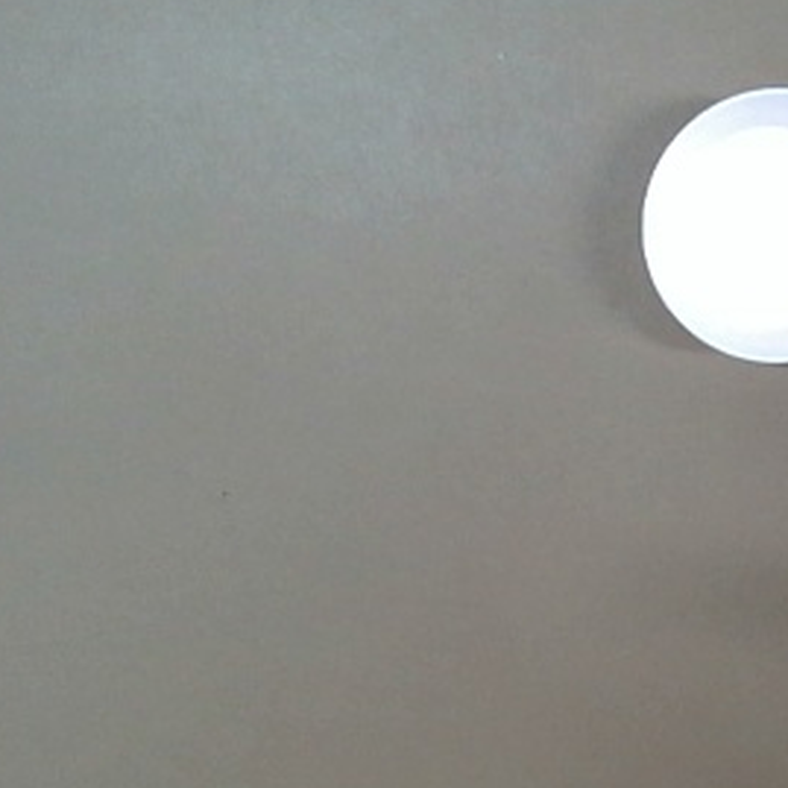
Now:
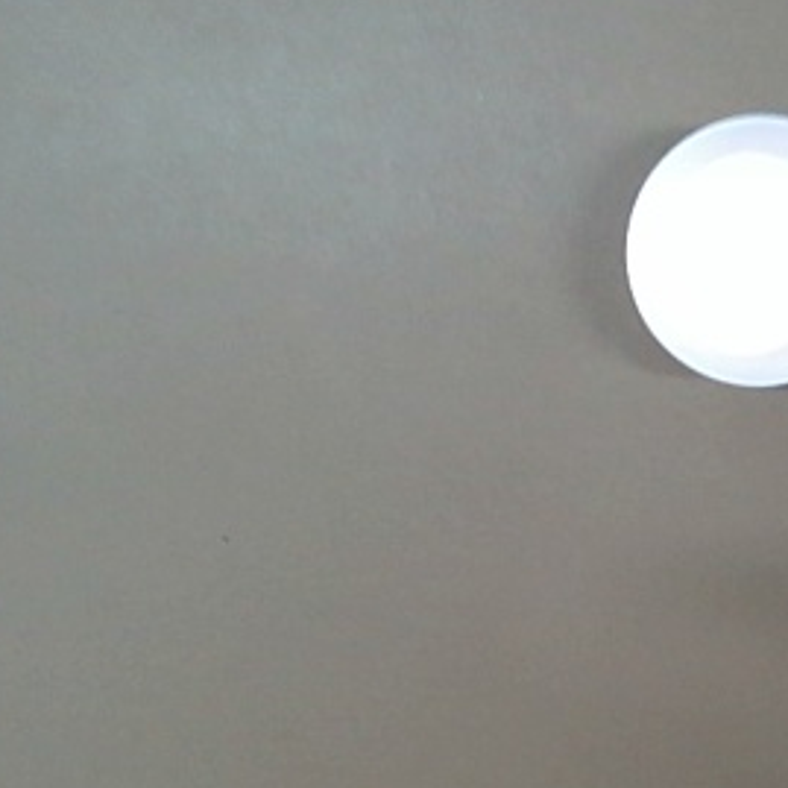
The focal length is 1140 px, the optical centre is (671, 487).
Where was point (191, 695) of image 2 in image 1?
[183, 651]
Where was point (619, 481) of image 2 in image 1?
[624, 453]
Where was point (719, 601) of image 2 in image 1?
[719, 579]
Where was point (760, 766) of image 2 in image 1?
[753, 747]
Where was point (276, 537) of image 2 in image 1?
[275, 494]
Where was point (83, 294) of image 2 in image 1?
[90, 239]
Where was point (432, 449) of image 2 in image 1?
[436, 412]
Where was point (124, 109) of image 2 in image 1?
[140, 53]
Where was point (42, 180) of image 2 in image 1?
[53, 121]
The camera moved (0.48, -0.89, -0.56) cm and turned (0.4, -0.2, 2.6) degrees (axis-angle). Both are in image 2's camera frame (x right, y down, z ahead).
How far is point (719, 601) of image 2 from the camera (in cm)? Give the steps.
Match in image 1: (719, 579)
Lens distortion: small
Corrected for the turn = (719, 579) rotated by (-0.4, 0.2, -2.6) degrees = (727, 585)
Parallax in y = 585 - 601 = -16 px
Pixels from centre = 585 - 487 = 98 px
Depth = (focal length · move down - pixels from centre · move ahead) / parallax = (1140 · (-0.89) - 98 · (-0.56)) / (-16) = (-1014.6 - (-54.88)) / (-16) = -959.72 / (-16) = 60.0 cm
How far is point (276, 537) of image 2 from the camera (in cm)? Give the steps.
Match in image 1: (275, 494)
Lens distortion: small
Corrected for the turn = (275, 494) rotated by (-0.4, 0.2, -2.6) degrees = (280, 520)
Parallax in y = 520 - 537 = -17 px
Pixels from centre = 520 - 487 = 33 px
Depth = (focal length · move down - pixels from centre · move ahead) / parallax = (1140 · (-0.89) - 33 · (-0.56)) / (-17) = (-1014.6 - (-18.48)) / (-17) = -996.12 / (-17) = 58.6 cm
